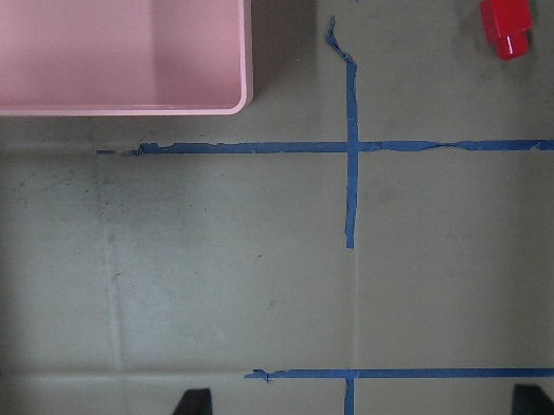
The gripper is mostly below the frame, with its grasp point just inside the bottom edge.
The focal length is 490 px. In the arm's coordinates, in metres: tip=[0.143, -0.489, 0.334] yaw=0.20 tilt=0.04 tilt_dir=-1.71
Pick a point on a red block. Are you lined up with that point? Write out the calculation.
Red block: pixel (506, 21)
Spot straight below the gripper: (340, 235)
Offset right in the image ≈ 0.146 m
Offset up in the image ≈ 0.195 m
Image right, in the arm's axes = (cos(yaw), sin(yaw)) = (cos(0.20), sin(0.20)) = (0.980, 0.199)
Image up, in the arm's axes = (-sin(yaw), cos(yaw)) = (-0.199, 0.980)
Move = offset right · image right + offset up · image up = 0.146 · (0.980, 0.199) + 0.195 · (-0.199, 0.980) = (0.104, 0.220) m
Target = tip + move = (0.143, -0.489) + (0.104, 0.220) = (0.247, -0.269) m
Length of the move = √(0.104² + 0.220²) = 0.243 m
Lined up (within 0.02 m)? 0.243 ≥ 0.02, so no
